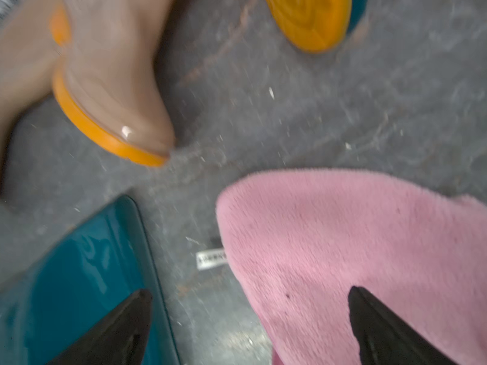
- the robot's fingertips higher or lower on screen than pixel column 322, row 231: lower
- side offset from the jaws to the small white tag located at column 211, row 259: left 1.7 inches
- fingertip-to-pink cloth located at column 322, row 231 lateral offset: right 1.9 inches
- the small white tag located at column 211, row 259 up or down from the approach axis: down
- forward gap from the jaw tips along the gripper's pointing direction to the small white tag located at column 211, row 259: 3.2 inches
